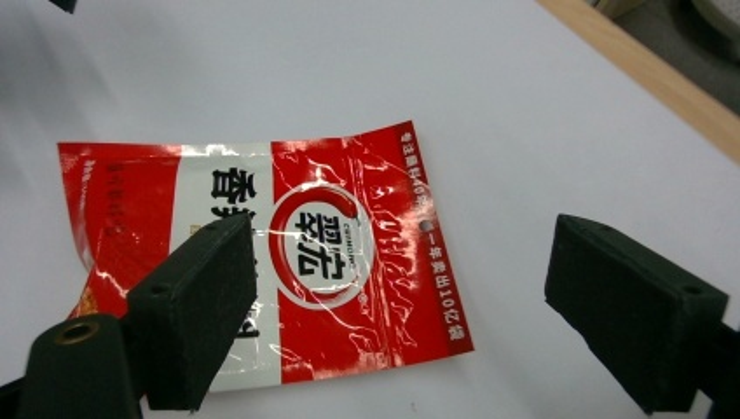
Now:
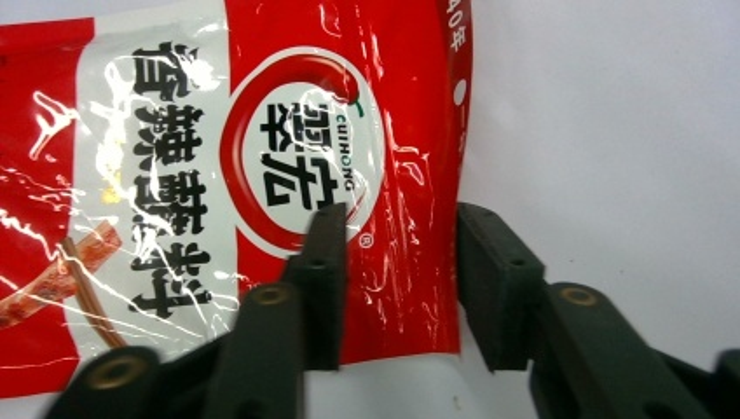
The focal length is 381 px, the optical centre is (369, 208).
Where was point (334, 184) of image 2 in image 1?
[343, 264]
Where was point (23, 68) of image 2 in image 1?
[135, 174]
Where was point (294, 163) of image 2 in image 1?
[318, 249]
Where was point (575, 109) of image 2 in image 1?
[473, 232]
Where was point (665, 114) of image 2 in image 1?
[516, 238]
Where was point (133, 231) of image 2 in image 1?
hidden
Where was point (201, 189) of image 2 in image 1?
[255, 262]
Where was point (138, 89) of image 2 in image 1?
[214, 195]
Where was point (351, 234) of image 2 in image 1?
[353, 294]
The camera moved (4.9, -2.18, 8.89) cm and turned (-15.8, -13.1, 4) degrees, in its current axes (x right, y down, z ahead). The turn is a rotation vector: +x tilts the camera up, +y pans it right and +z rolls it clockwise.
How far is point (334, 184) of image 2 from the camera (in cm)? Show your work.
Match in image 1: (343, 264)
Lens distortion: small
Without the rotation = (343, 264) rotated by (15.8, 13.1, -4) degrees = (431, 157)
Disparity in x = 431 - 334 = 97 px
Pixels from centre = 431 - 369 = 62 px
Depth = (focal length × move right - pixels from centre × move ahead) / disparity = (381 × 4.9 - 62 × 8.89) / 97 = (1866.9 - 551.18) / 97 = 1315.72 / 97 = 13.6 cm
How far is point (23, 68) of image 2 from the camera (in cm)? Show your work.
Match in image 1: (135, 174)
Lens distortion: small
Without the rotation = (135, 174) rotated by (15.8, 13.1, -4) degrees = (228, 85)
Disparity in x = 228 - 23 = 205 px
Pixels from centre = 228 - 369 = -141 px
Depth = (focal length × move right - pixels from centre × move ahead) / disparity = (381 × 4.9 - (-141) × 8.89) / 205 = (1866.9 - (-1253.49)) / 205 = 3120.39 / 205 = 15.2 cm
